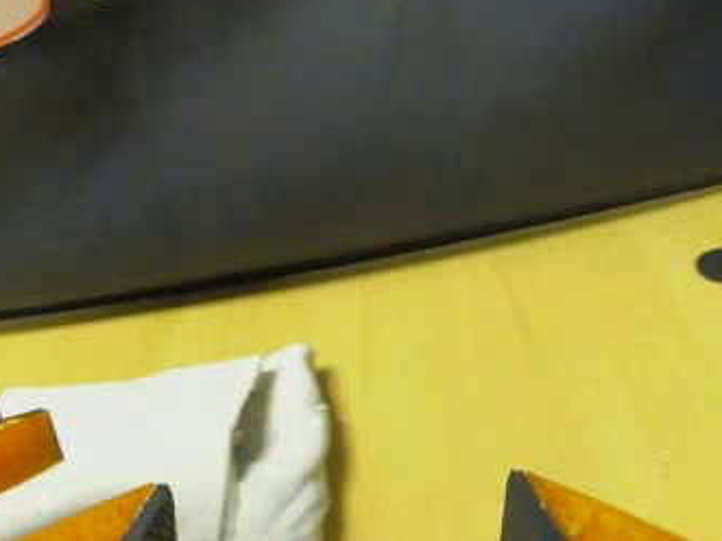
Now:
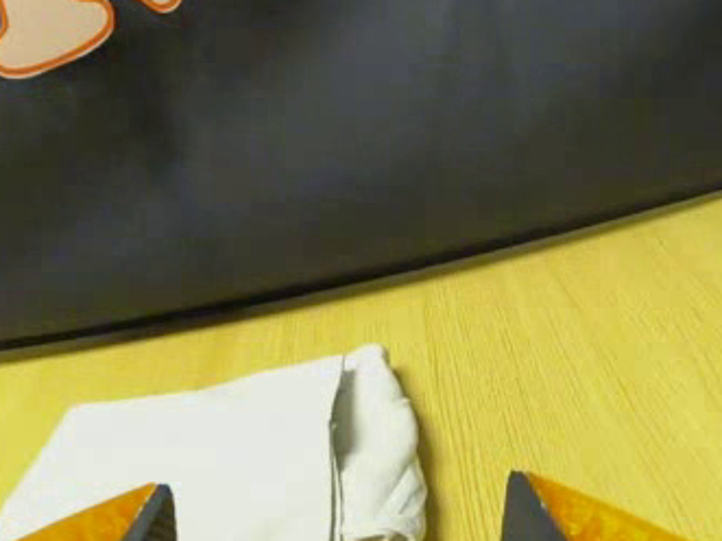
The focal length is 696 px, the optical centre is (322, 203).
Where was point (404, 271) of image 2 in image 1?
[349, 263]
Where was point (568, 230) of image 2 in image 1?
[521, 226]
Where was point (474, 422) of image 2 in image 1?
[397, 429]
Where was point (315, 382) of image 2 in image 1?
[234, 381]
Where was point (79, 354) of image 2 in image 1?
[26, 335]
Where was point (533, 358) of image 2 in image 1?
[464, 366]
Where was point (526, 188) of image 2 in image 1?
[476, 183]
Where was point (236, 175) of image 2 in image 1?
[174, 162]
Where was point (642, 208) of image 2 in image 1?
[601, 207]
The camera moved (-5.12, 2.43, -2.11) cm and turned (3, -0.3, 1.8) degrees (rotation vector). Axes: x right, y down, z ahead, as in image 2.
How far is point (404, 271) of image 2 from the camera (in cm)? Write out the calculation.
Match in image 1: (349, 263)
Lens distortion: too large to triangulate
Depth by eye ≈ 71.9 cm
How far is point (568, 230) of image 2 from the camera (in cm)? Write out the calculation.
Match in image 1: (521, 226)
Lens distortion: too large to triangulate
Depth by eye ≈ 68.9 cm
